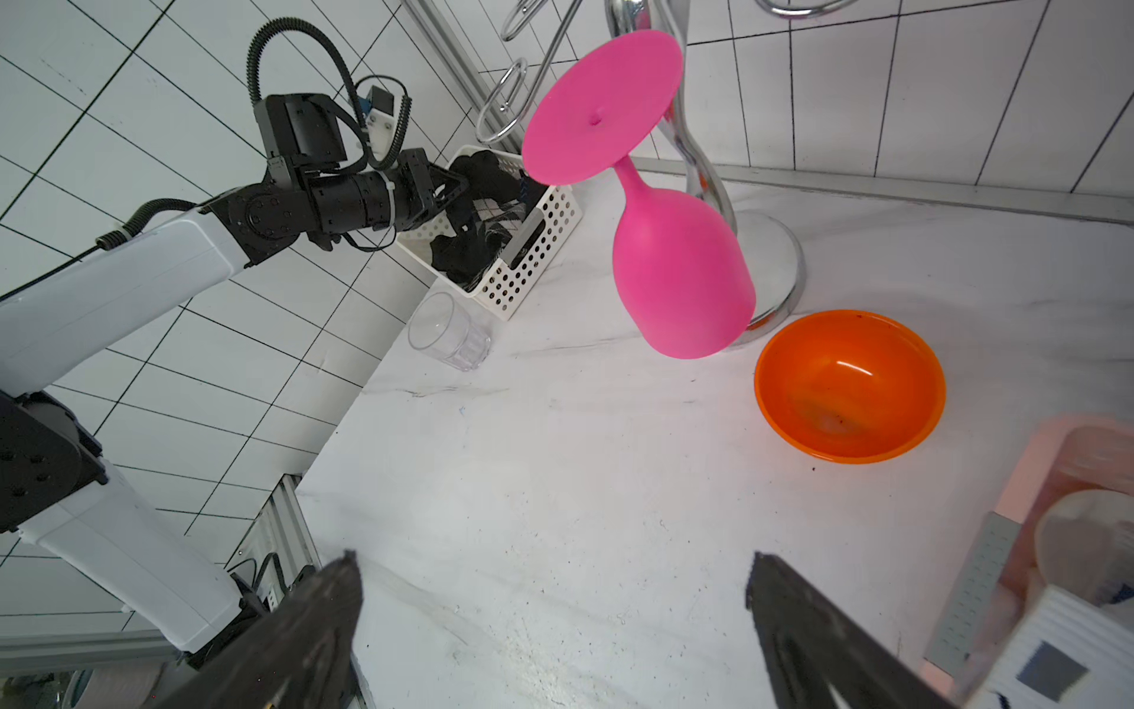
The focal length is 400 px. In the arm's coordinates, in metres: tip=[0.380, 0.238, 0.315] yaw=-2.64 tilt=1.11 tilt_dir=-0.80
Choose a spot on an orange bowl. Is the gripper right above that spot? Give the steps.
Orange bowl: pixel (849, 386)
Where the gripper would land: (725, 619)
Offset right in the picture ≈ 0.131 m
Offset up in the picture ≈ 0.148 m
Picture right, in the arm's axes = (cos(yaw), sin(yaw)) = (cos(-2.64), sin(-2.64)) = (-0.877, -0.481)
Picture up, in the arm's axes = (-sin(yaw), cos(yaw)) = (0.481, -0.877)
Move = offset right × picture right + offset up × picture up = 0.131 × (-0.877, -0.481) + 0.148 × (0.481, -0.877) = (-0.044, -0.193) m
Target = tip + move = (0.380, 0.238) + (-0.044, -0.193) = (0.336, 0.045) m
Distance to move = √((-0.044)² + (-0.193)²) = 0.198 m
Lined up (within 0.02 m)? 0.198 ≥ 0.02, so no
